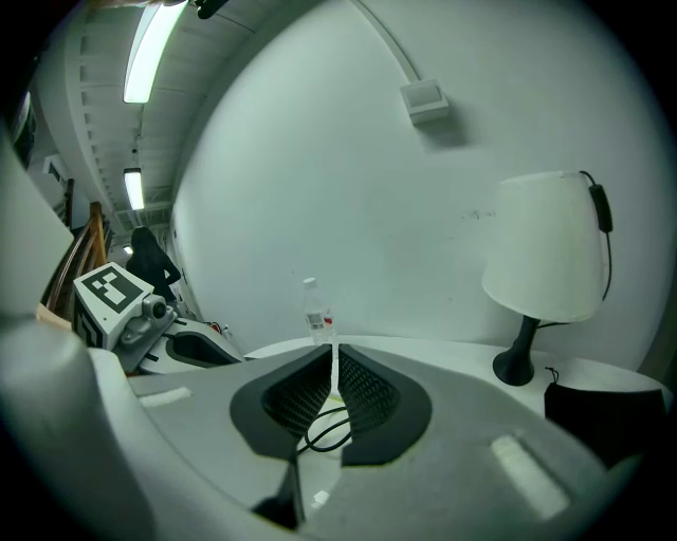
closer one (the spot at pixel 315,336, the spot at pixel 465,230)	spot at pixel 465,230
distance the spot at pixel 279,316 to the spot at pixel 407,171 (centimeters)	73
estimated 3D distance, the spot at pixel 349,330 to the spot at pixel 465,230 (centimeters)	43
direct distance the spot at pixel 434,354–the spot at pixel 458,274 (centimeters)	20
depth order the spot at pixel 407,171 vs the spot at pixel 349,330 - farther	spot at pixel 349,330
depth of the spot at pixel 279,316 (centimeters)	71
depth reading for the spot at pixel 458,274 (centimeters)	30
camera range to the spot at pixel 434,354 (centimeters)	32
